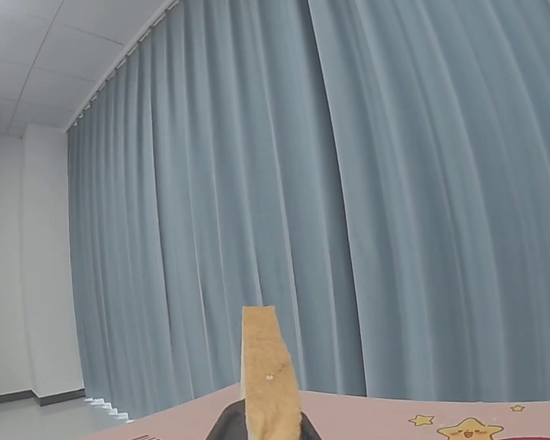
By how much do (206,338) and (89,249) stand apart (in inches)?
67.62

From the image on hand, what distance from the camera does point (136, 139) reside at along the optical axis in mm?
2231

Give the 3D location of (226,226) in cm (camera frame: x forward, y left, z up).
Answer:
(157.3, 22.5, -2.9)

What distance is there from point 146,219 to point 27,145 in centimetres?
217.0

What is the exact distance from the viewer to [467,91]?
0.908 metres

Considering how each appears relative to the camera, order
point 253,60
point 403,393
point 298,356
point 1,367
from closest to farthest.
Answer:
point 403,393 < point 298,356 < point 253,60 < point 1,367

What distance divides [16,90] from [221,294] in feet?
9.096

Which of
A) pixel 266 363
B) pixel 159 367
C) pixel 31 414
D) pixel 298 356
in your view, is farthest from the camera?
pixel 31 414

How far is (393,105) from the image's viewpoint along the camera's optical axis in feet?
3.445

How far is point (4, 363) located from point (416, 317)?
11.961ft

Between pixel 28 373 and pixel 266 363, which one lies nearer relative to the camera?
pixel 266 363

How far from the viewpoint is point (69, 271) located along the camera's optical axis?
3.089 m

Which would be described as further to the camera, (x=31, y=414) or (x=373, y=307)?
(x=31, y=414)

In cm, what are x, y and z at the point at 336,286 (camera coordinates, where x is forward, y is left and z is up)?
(113.6, -20.8, -22.4)

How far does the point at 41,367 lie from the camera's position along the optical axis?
2.686m

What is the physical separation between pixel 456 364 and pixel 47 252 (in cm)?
348.8

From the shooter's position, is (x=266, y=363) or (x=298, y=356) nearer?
(x=266, y=363)

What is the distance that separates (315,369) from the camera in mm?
1198

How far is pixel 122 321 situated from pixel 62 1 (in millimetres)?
2260

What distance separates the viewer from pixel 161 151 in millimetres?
1983

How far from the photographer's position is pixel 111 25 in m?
2.160

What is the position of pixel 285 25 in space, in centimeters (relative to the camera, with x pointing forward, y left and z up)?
(138.1, -4.9, 85.2)

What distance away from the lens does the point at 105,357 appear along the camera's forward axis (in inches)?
98.27
